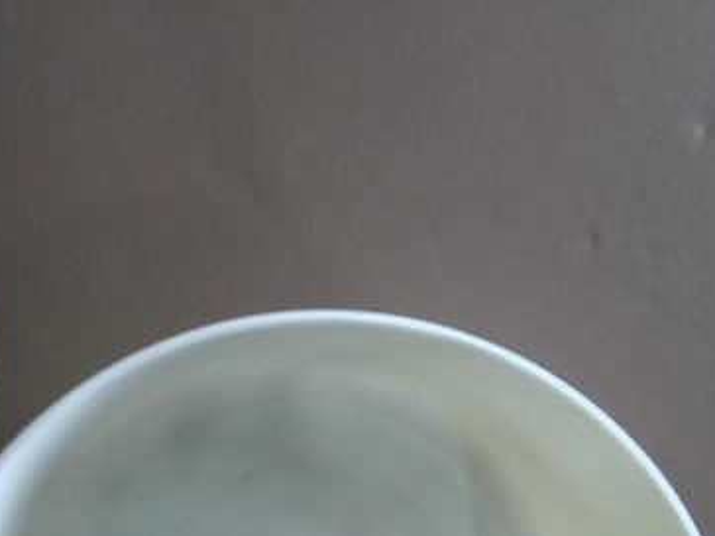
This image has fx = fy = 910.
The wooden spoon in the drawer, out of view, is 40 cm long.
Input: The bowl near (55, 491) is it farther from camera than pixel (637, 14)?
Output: nope
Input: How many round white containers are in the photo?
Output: Just one
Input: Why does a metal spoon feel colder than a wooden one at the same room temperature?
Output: Metal conducts heat away from your hand faster than wood does.
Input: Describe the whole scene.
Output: A round, pale container with a bright white rim is partly in view at the bottom of the photo. Behind it is a plain grey-brown surface with a couple of small marks on the right side.
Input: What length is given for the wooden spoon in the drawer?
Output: 40 cm
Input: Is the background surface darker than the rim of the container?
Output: Yes, it is darker
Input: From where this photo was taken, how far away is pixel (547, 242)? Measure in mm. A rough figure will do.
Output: 177 millimeters
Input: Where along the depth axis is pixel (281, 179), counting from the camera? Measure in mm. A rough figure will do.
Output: 171 millimeters
